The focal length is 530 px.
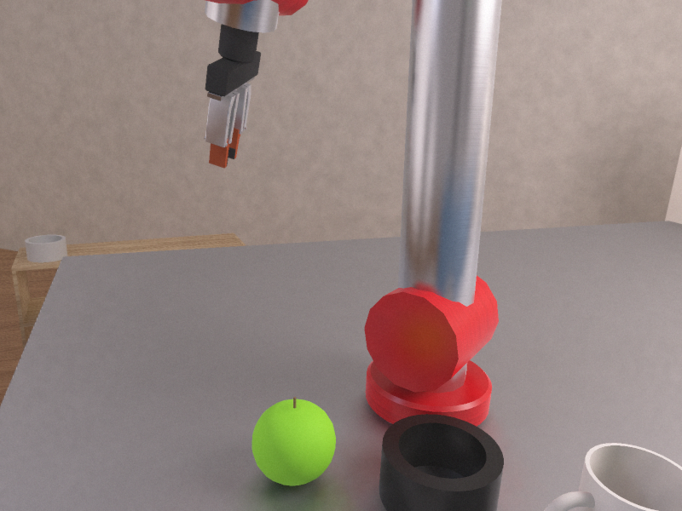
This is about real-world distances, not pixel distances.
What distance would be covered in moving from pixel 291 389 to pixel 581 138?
7.185 ft

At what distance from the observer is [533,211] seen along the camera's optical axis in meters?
2.523

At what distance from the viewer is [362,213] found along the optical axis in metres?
2.826

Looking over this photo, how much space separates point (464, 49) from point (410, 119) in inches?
3.19

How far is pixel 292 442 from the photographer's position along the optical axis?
1.469ft

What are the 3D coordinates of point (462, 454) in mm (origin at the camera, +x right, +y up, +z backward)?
(114, -187, -496)

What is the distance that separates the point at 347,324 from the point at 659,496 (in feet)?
1.593

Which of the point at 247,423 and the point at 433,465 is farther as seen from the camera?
the point at 247,423

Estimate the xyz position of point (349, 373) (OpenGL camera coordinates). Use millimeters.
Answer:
(12, -152, -677)

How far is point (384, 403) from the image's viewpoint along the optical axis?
1.880 feet

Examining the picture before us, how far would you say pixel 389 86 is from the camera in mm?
2605

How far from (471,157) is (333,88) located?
2330mm

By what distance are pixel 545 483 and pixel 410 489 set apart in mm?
155

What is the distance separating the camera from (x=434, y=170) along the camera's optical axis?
51.2 cm

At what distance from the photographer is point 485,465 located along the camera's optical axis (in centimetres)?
44.3

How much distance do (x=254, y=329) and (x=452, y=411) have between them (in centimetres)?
35.1

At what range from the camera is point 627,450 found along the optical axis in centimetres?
41.0

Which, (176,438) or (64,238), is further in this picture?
(64,238)

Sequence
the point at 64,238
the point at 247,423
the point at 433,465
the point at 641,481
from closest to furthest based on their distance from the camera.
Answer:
the point at 641,481 < the point at 433,465 < the point at 247,423 < the point at 64,238

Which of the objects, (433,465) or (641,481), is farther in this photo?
(433,465)

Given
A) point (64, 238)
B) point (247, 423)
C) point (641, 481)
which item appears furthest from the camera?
point (64, 238)

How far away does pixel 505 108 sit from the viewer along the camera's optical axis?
2.447 m

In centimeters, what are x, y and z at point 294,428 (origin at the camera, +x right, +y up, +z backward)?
(-4.0, -14.9, -45.4)
